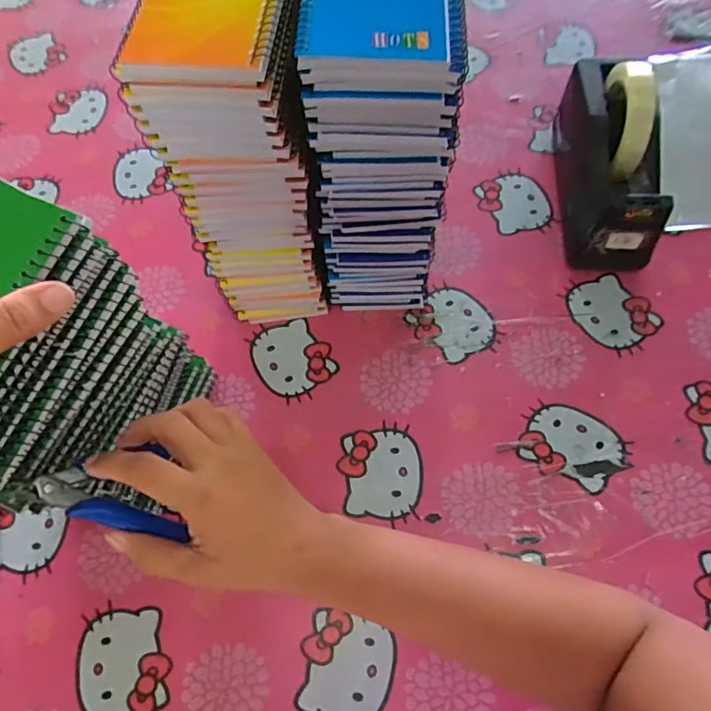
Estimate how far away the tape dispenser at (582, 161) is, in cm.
52.9
